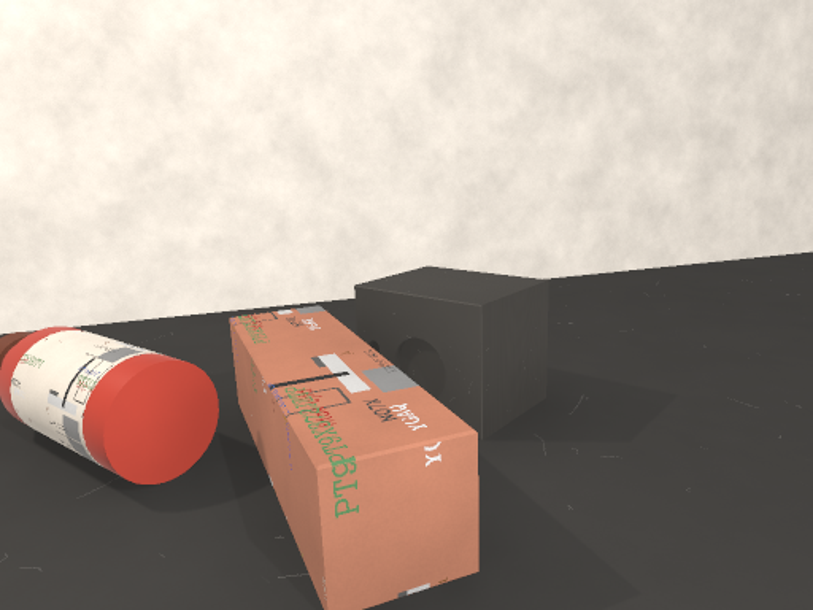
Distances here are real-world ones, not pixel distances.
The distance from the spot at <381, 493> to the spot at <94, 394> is 0.122 m.
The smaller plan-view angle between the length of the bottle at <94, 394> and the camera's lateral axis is 37 degrees.
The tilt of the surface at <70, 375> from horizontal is 44 degrees.
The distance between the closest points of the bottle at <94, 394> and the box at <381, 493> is 0.013 m.
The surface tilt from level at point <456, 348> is 90 degrees.
